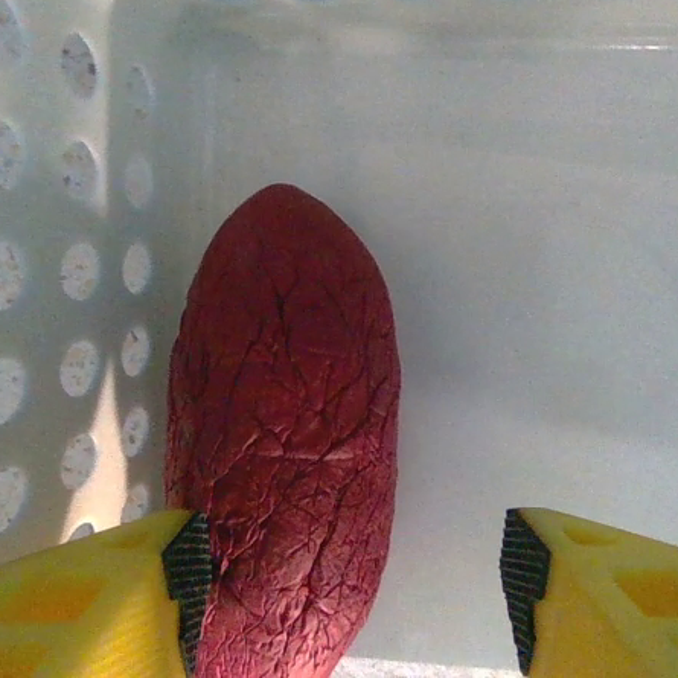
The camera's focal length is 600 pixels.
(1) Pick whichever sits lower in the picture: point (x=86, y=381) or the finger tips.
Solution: The finger tips are lower in the picture.
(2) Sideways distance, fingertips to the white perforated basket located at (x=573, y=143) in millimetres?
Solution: Probably 39 mm right.
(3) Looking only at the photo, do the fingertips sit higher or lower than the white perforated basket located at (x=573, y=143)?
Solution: The fingertips are lower in the photo.
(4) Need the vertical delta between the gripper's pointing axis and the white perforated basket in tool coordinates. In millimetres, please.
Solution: 53 mm up in the wrist view.
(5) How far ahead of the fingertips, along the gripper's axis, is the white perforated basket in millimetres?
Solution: Roughly 40 mm ahead of the tips.
